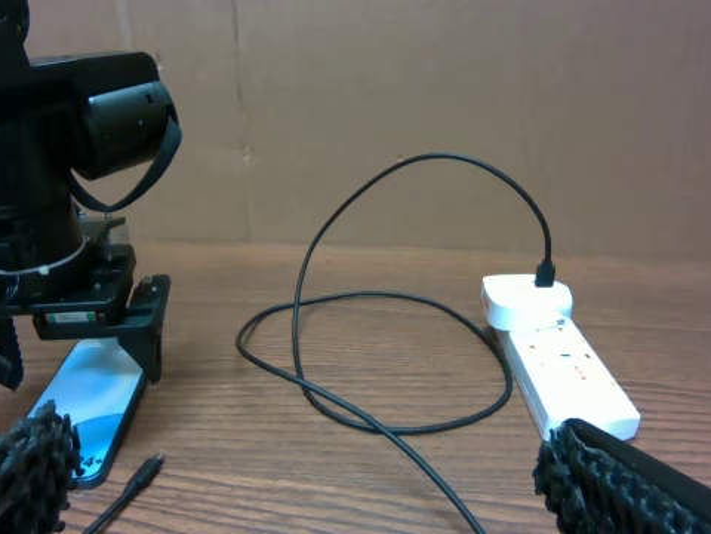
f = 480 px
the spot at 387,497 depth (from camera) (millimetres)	294
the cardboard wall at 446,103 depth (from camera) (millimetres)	558
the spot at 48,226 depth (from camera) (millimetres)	258
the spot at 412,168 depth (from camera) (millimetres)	592
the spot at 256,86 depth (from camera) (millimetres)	560
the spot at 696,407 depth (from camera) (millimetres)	372
